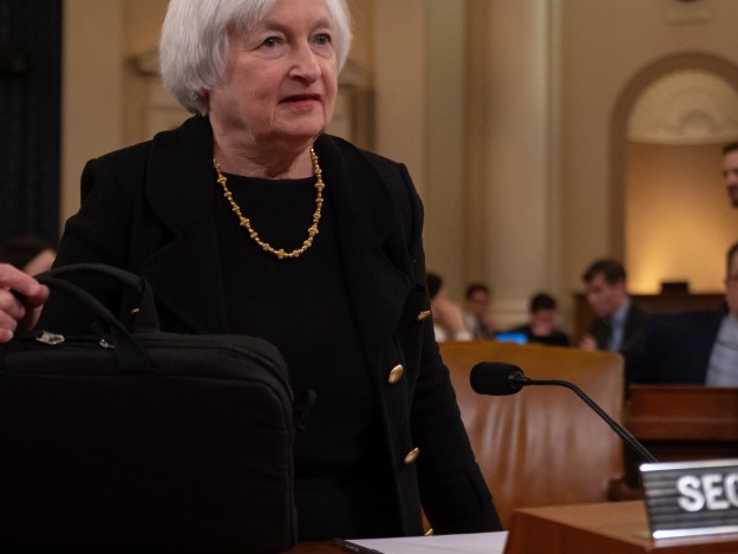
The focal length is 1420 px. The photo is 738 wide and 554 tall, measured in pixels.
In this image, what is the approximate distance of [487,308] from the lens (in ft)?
36.6

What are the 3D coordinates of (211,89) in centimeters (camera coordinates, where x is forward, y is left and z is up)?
(186, 21, 25)

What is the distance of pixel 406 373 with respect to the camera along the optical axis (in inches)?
74.2

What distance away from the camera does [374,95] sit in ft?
38.3

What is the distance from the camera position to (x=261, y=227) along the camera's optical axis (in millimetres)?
1859

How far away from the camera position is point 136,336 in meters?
1.33

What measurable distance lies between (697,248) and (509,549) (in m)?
11.5

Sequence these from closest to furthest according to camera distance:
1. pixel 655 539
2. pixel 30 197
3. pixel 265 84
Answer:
pixel 655 539 < pixel 265 84 < pixel 30 197

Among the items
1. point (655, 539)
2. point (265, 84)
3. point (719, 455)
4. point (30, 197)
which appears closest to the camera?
point (655, 539)

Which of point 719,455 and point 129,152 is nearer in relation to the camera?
point 129,152

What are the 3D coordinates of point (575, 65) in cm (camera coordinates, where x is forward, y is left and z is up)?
(1210, -177, 181)

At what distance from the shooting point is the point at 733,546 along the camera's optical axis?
1.18 metres

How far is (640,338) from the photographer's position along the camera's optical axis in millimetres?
4764

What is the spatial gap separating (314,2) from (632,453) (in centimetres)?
211

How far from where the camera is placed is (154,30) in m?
11.1

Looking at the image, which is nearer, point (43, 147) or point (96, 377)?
point (96, 377)

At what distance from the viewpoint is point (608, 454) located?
287cm

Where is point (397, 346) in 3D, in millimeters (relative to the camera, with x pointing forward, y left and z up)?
(1875, -37, -92)

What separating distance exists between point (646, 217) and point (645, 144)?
0.65 metres

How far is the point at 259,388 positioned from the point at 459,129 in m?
11.1

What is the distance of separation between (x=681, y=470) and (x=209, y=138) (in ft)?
3.06

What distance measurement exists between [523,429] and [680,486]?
168 cm

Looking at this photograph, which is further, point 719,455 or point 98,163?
point 719,455
